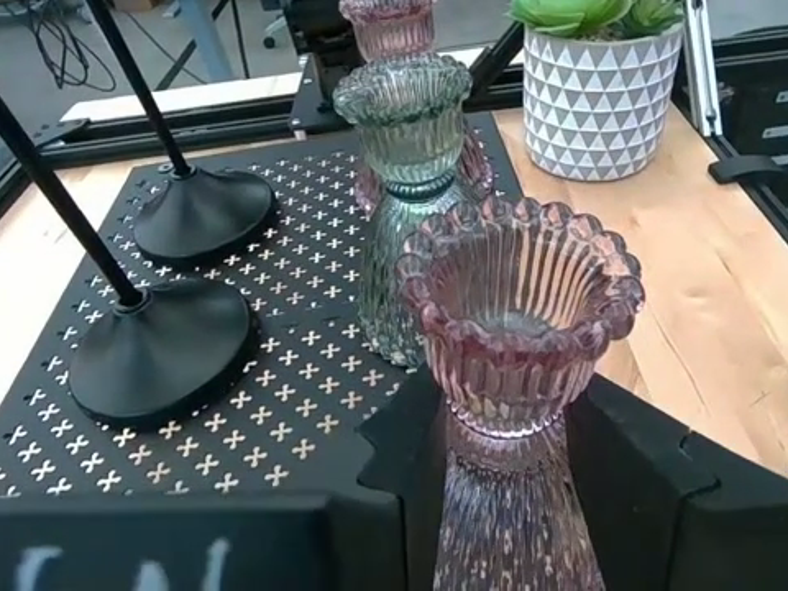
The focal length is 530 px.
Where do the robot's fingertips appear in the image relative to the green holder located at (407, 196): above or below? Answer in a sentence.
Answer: In the image, the robot's fingertips are below the green holder located at (407, 196).
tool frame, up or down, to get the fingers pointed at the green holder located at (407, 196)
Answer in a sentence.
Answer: In the gripper frame, the vertical direction toward the green holder located at (407, 196) is up.
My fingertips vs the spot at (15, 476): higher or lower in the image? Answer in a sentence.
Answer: The fingertips are higher in the image.
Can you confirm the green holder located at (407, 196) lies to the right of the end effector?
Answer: No
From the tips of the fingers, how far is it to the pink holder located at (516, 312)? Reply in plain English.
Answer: Straight-line range from the fingertips to the pink holder located at (516, 312): 1.9 centimeters.
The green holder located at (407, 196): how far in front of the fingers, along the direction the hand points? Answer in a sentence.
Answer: The gripper's remaining advance to be level with the green holder located at (407, 196) is 6.9 centimeters.
